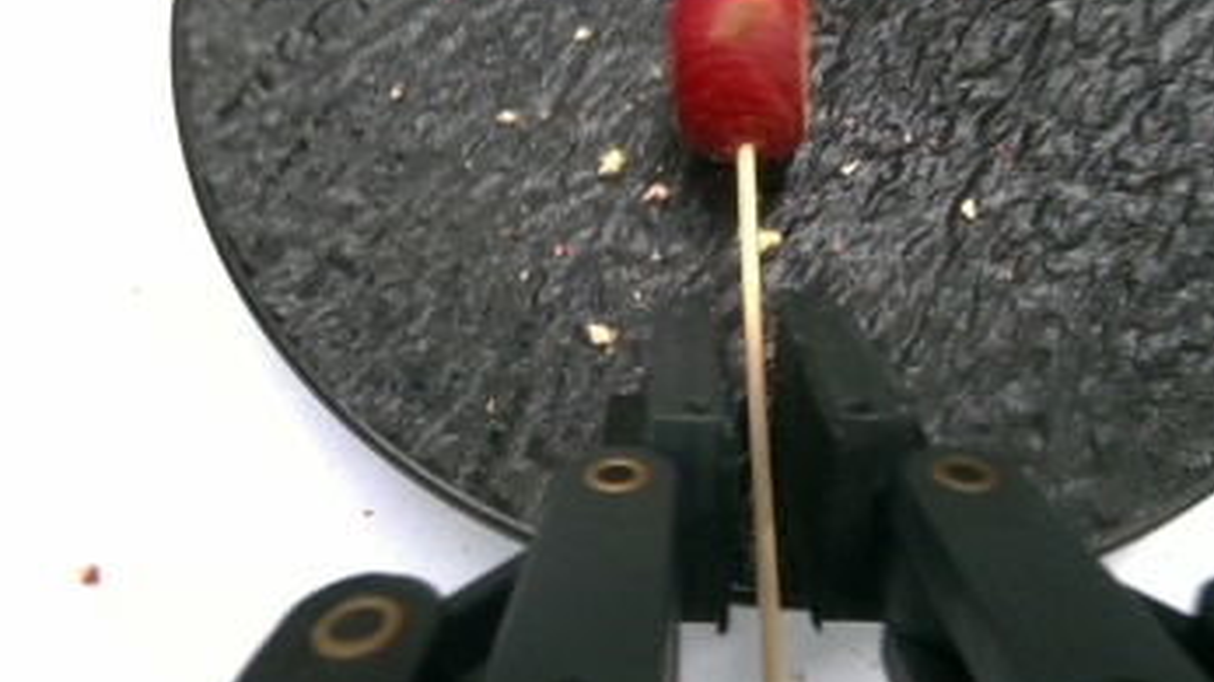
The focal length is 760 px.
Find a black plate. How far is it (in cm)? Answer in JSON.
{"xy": [1138, 89], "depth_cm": 13.6}
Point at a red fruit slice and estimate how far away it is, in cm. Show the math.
Location: (736, 12)
Opposite edges: (669, 57), (806, 57)
Apparent span = 806 - 669 = 137 px
Actual span ≈ 1.8 cm
Depth = focal length * actual span / apparent span = 760 * 1.8 / 137 = 10.0 cm
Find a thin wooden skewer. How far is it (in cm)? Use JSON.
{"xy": [764, 505], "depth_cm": 8.9}
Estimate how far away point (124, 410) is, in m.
0.128
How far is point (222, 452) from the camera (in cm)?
12.6
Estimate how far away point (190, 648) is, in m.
0.117
